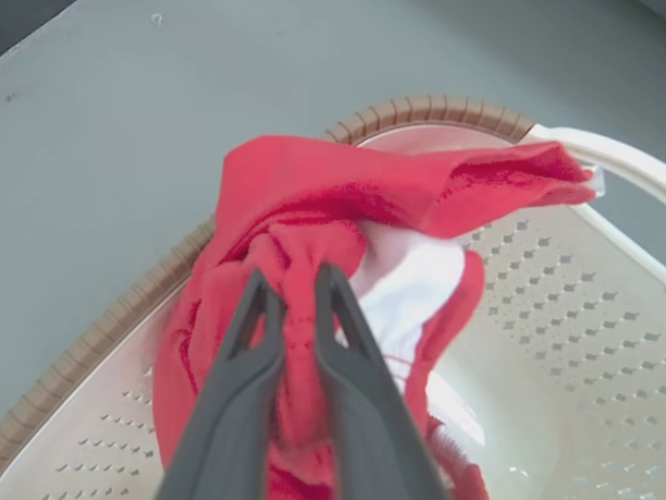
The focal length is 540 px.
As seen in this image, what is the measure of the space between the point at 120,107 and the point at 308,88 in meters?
0.13

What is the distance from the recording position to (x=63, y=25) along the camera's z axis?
0.36m

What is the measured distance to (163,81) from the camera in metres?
0.36

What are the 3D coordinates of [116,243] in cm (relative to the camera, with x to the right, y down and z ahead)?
(-13.3, -0.4, 32.5)

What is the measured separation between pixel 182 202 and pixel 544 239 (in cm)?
22.1

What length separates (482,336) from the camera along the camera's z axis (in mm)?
281

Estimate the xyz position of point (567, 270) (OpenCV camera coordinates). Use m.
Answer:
(0.091, 0.008, 0.214)

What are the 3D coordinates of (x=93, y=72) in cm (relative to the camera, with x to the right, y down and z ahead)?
(-16.8, -12.4, 35.7)

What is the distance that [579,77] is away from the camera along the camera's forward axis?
1.346 ft

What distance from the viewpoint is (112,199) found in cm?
33.3

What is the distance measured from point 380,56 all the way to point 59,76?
0.23m

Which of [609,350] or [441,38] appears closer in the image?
[609,350]

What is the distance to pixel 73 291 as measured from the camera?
31.2 centimetres

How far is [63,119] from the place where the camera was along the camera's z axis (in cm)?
34.3

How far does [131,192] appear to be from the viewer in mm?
336

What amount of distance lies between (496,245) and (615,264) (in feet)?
0.15

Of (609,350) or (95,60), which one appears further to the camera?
(95,60)

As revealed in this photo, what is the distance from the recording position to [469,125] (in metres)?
0.20

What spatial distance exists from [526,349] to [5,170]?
0.32 metres

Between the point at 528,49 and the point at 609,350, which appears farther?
the point at 528,49

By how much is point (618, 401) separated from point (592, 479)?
0.139 feet
